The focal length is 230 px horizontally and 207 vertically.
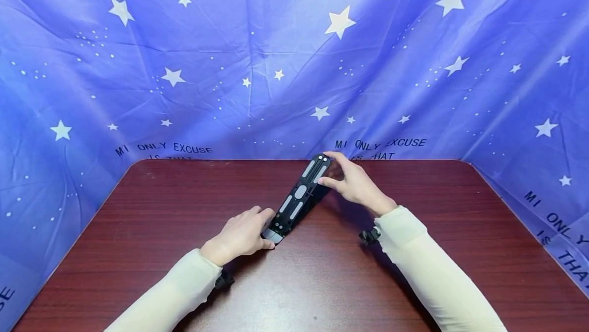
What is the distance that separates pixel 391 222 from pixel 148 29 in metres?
0.573

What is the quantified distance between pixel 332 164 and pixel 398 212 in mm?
179

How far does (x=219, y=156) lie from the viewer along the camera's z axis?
67.5cm

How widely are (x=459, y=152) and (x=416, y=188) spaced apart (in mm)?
217

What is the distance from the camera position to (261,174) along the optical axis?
0.656 m

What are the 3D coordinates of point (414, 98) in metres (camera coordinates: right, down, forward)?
(0.279, -0.175, 0.549)

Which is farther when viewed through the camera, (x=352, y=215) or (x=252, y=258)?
(x=352, y=215)

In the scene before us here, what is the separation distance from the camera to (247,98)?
52.5 cm

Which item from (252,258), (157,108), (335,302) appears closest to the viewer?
(335,302)

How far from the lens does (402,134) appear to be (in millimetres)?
640

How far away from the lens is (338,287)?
1.429 ft

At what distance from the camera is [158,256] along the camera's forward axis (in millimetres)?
466

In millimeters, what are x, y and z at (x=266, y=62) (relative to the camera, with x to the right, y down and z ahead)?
(-58, -235, 475)

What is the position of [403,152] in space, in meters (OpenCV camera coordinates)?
(0.318, -0.045, 0.689)

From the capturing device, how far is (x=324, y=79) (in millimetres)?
490

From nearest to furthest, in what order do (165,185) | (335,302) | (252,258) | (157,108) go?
(335,302) → (252,258) → (157,108) → (165,185)

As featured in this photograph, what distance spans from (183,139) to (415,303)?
0.665 metres

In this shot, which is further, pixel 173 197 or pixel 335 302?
pixel 173 197

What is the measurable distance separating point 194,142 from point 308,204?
0.363 m

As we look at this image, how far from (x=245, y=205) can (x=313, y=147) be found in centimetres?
26.1

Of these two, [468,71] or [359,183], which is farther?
[468,71]

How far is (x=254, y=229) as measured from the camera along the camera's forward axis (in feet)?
1.393

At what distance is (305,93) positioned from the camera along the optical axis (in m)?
0.509
